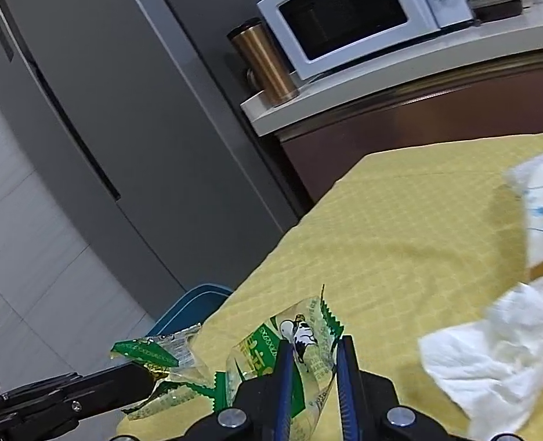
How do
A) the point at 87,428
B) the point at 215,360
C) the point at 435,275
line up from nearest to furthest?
the point at 435,275 < the point at 215,360 < the point at 87,428

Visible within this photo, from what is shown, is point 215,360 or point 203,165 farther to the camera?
point 203,165

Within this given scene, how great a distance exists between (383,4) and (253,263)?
0.705 m

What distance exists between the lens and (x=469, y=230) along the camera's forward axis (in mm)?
239

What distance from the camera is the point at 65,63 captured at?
773mm

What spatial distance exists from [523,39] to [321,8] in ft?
1.552

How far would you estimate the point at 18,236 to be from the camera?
110.6 cm

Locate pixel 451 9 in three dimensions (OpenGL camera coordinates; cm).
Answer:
(36.1, 46.9, -59.5)

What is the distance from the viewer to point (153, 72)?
2.226ft

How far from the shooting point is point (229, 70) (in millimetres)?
756

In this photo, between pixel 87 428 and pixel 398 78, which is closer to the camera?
pixel 398 78

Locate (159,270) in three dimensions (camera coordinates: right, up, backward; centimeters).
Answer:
(-38.4, -16.1, -116.1)

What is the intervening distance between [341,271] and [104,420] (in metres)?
1.406

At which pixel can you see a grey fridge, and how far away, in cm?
(89, 83), 77.7 cm

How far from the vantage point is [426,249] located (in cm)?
25.0

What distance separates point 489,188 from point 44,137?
125.7 centimetres

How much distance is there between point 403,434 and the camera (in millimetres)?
64

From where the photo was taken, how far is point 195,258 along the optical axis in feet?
3.337
